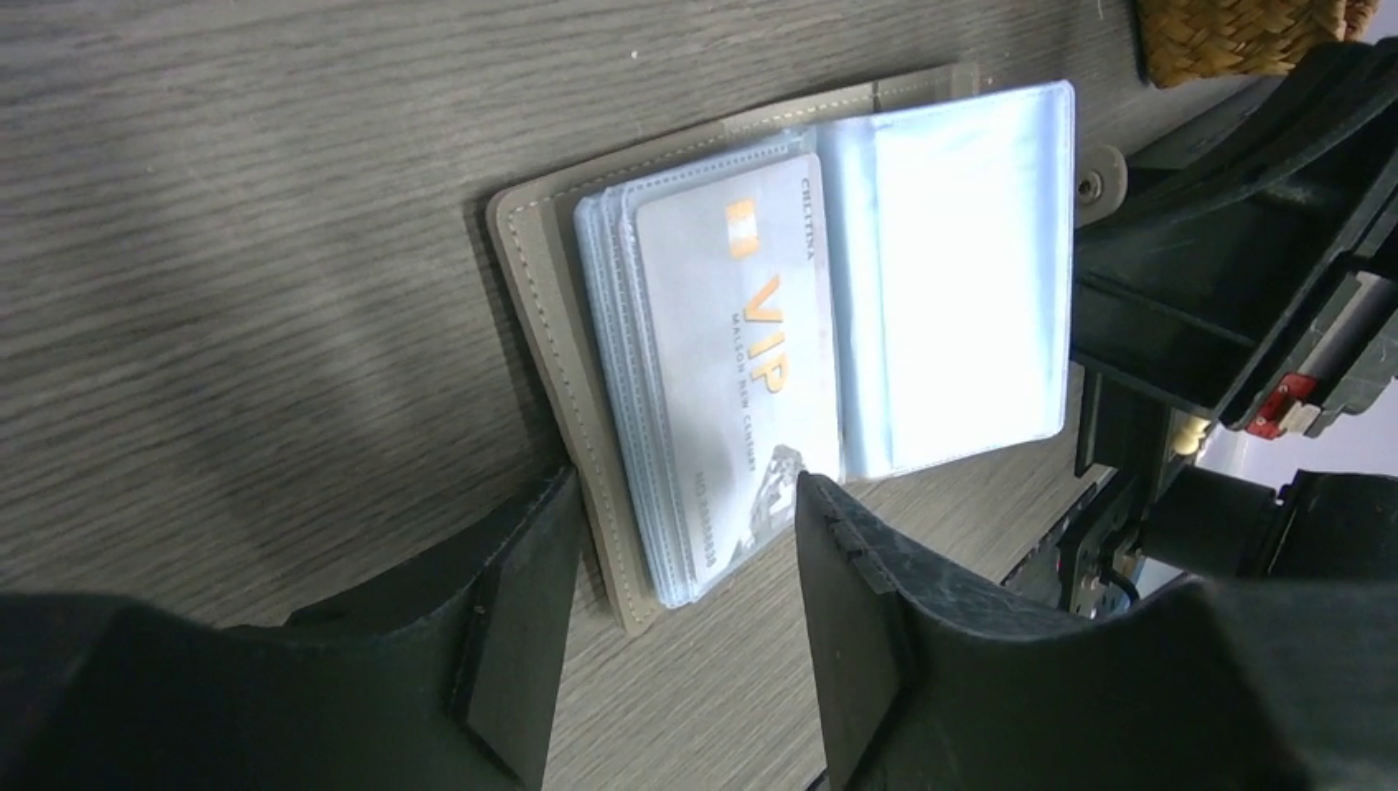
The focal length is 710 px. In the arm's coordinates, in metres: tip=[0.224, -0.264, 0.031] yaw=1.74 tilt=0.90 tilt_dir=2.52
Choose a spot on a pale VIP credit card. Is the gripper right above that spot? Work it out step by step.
Pale VIP credit card: at (736, 254)
Going straight down, the gripper lands at: (673, 480)
Error right in the image ≈ 0.016 m
Error up in the image ≈ 0.047 m
Image right, in the arm's axes = (cos(yaw), sin(yaw)) = (cos(1.74), sin(1.74)) = (-0.168, 0.986)
Image up, in the arm's axes = (-sin(yaw), cos(yaw)) = (-0.986, -0.168)
Move = error right × image right + error up × image up = 0.016 × (-0.168, 0.986) + 0.047 × (-0.986, -0.168) = (-0.049, 0.008) m
New position = tip + move = (0.224, -0.264) + (-0.049, 0.008) = (0.175, -0.256) m
Length of the move = √((-0.049)² + 0.008²) = 0.050 m
Lined up (within 0.02 m)? 0.050 ≥ 0.02, so no
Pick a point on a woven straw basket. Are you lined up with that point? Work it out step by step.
Woven straw basket: at (1210, 37)
Going straight down, the gripper lands at: (673, 480)
Error right in the image ≈ 0.246 m
Error up in the image ≈ 0.115 m
Image right, in the arm's axes = (cos(yaw), sin(yaw)) = (cos(1.74), sin(1.74)) = (-0.168, 0.986)
Image up, in the arm's axes = (-sin(yaw), cos(yaw)) = (-0.986, -0.168)
Move = error right × image right + error up × image up = 0.246 × (-0.168, 0.986) + 0.115 × (-0.986, -0.168) = (-0.155, 0.223) m
New position = tip + move = (0.224, -0.264) + (-0.155, 0.223) = (0.069, -0.041) m
Length of the move = √((-0.155)² + 0.223²) = 0.272 m
Lined up (within 0.02 m)? 0.272 ≥ 0.02, so no
